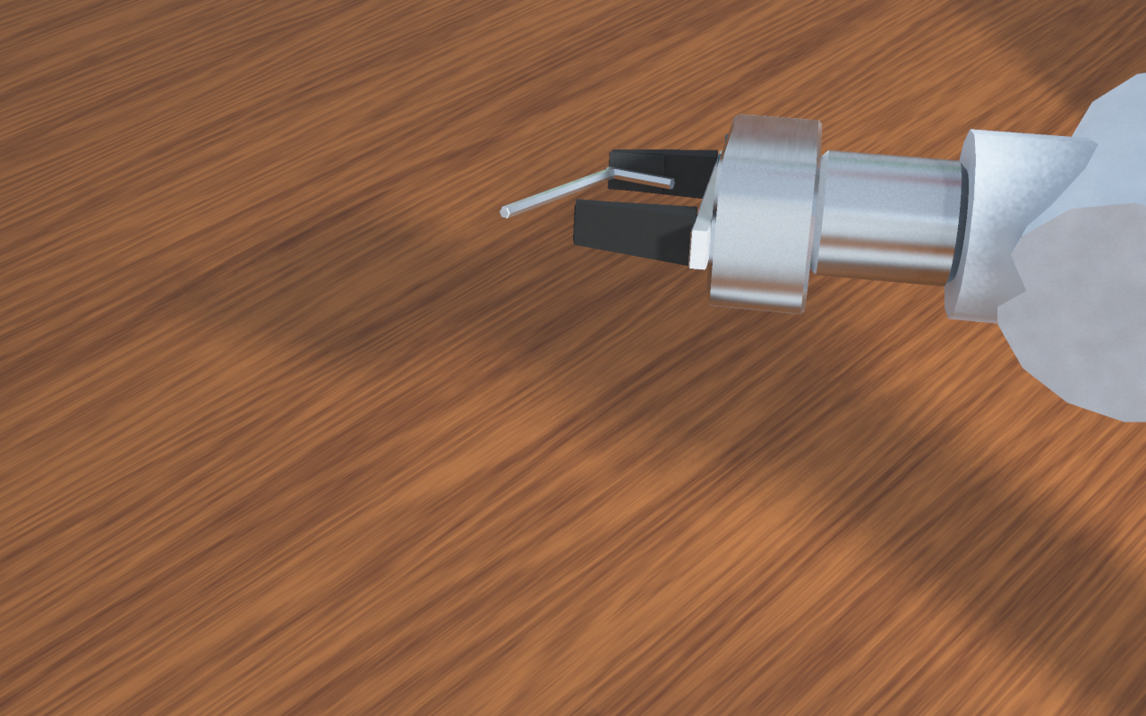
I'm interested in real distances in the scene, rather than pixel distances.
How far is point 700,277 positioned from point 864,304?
0.327 ft

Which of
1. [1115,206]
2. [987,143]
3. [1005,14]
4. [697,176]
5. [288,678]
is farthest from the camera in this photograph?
[1005,14]

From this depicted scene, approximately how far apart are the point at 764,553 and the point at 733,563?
0.017 m

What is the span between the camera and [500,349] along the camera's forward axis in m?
0.781

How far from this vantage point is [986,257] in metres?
0.463

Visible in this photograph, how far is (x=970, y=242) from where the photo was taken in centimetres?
46.1

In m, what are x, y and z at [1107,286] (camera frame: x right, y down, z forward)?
(0.178, -0.024, 0.449)

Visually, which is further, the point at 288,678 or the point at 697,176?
the point at 288,678

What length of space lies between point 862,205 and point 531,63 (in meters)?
0.588

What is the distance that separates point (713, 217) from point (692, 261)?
0.058ft

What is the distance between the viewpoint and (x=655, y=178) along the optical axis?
1.754 ft

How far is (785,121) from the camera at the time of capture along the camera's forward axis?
0.521m

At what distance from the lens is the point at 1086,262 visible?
44.8 centimetres

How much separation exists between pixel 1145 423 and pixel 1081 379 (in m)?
0.286

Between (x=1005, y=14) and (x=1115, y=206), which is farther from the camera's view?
(x=1005, y=14)

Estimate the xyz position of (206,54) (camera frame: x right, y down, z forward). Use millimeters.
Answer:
(-282, -234, 1039)

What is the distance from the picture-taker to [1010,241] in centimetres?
45.9

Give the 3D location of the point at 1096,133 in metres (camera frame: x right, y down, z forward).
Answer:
(0.186, -0.080, 0.481)

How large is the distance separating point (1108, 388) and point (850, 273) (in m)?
0.098

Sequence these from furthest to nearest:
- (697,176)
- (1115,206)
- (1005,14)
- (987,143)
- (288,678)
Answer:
(1005,14) → (288,678) → (697,176) → (987,143) → (1115,206)

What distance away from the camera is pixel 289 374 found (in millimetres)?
767

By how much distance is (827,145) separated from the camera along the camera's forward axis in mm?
935
